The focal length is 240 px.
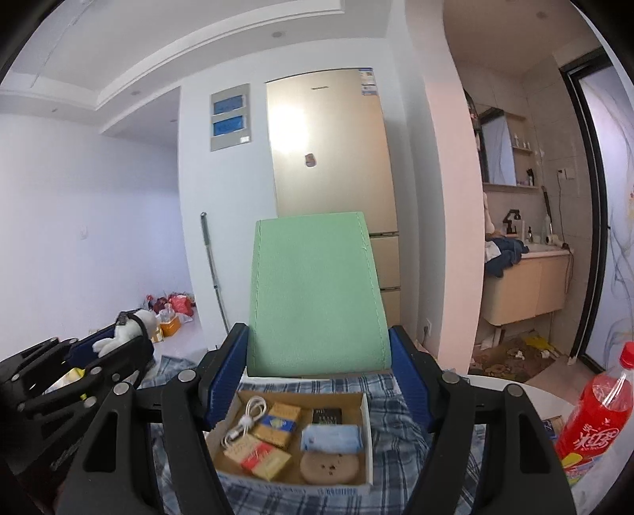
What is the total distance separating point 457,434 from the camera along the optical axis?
45 millimetres

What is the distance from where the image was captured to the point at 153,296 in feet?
8.730

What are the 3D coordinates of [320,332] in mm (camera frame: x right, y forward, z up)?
(2, 113, -33)

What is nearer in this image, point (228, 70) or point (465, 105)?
point (465, 105)

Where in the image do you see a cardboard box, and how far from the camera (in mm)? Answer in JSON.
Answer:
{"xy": [366, 432], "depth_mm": 288}

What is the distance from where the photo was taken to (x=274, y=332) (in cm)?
11.3

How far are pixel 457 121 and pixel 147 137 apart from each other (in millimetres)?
3358

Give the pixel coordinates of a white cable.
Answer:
[246, 424]

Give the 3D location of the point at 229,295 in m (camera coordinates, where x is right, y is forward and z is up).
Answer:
(-0.650, 1.732, -0.233)

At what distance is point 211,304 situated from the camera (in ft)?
5.807

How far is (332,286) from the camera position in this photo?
0.411 feet

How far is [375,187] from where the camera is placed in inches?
38.46

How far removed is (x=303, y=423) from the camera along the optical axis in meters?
0.348

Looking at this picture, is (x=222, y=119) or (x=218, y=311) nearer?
(x=222, y=119)

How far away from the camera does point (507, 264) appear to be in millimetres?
971

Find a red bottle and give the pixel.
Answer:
(598, 412)

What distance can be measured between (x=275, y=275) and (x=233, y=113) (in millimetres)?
1803

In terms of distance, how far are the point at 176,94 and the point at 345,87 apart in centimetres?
175.4

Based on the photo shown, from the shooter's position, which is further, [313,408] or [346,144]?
[346,144]

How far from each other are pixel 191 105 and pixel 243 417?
208.5 centimetres
